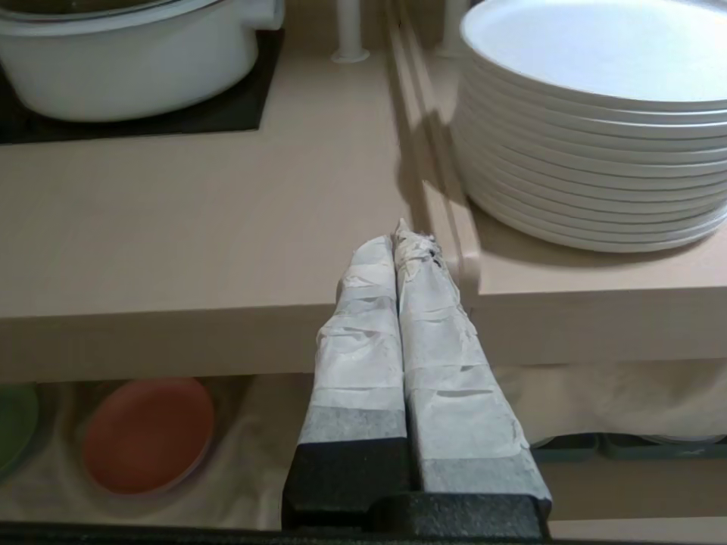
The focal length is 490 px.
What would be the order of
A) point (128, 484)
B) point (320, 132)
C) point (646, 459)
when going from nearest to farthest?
point (320, 132), point (128, 484), point (646, 459)

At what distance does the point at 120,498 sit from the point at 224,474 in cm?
14.2

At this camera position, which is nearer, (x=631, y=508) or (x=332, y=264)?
(x=332, y=264)

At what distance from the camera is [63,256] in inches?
15.40

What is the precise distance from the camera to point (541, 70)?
33.8cm

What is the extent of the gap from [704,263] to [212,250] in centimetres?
38.3

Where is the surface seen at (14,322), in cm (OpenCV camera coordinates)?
(-25.8, 3.7, 34.6)

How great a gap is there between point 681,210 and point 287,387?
23.65 inches

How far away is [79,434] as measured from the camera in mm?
722

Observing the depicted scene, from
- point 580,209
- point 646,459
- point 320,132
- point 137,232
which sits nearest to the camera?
point 580,209

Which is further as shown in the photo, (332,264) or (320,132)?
(320,132)

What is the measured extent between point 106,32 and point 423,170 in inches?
14.02

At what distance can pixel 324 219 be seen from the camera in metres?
0.42

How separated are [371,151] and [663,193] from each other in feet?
0.88

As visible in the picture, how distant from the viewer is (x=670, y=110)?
0.29 meters

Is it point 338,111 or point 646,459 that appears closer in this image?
point 338,111

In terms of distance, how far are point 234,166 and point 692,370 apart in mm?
606

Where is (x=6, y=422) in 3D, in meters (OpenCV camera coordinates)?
(-0.562, 0.236, 0.734)

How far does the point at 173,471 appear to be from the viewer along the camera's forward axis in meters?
0.68

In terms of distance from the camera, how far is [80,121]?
0.55 m

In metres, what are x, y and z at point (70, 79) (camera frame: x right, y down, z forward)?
(-0.320, -0.210, 0.513)

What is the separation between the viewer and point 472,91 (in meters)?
0.36

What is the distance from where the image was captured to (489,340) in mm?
393
